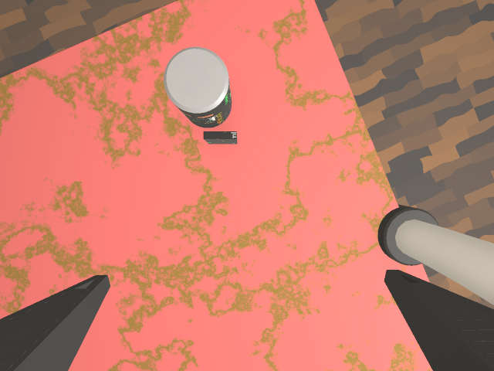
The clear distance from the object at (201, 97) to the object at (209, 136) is 14 mm.
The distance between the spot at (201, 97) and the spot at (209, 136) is 58 mm.
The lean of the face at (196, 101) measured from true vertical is 90°.
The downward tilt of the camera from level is 87°.
